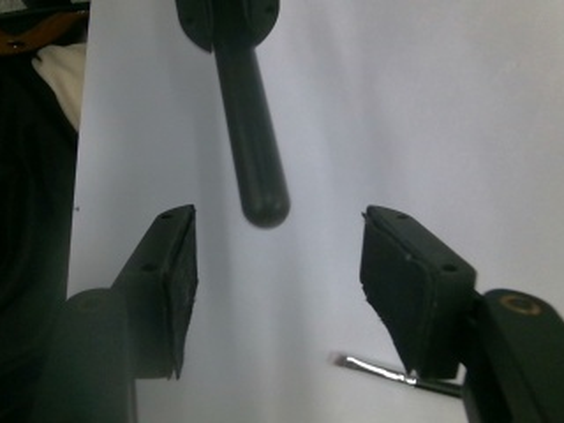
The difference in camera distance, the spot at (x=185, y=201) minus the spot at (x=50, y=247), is -6.1cm.
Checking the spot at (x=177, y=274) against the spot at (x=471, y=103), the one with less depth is the spot at (x=177, y=274).
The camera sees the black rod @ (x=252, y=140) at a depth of 9.2cm.
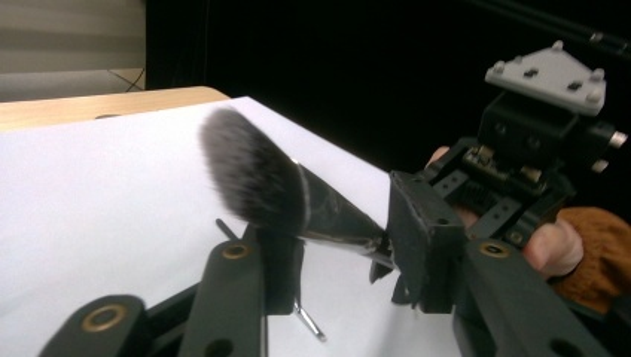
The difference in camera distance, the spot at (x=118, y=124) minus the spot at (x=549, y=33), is -32.2cm.
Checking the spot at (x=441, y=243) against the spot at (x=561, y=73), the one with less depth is the spot at (x=441, y=243).
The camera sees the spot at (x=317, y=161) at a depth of 49.9cm.
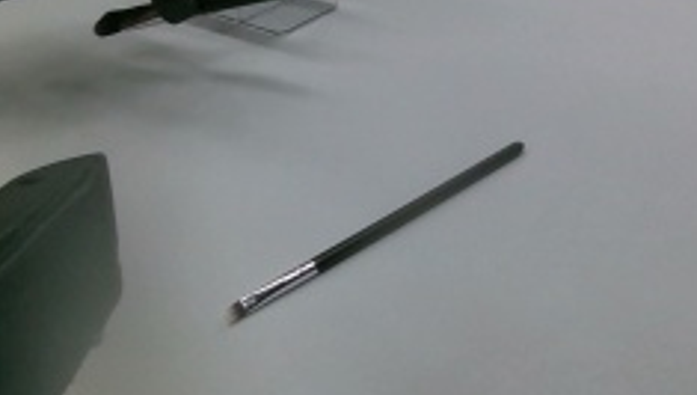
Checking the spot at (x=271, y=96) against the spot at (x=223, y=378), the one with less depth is the spot at (x=223, y=378).
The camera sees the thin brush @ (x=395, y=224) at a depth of 26.3cm.
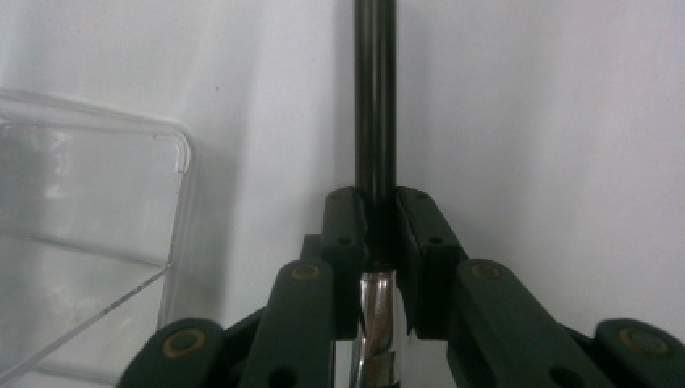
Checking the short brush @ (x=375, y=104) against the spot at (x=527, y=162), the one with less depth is the short brush @ (x=375, y=104).
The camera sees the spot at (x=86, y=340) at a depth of 10.9cm.
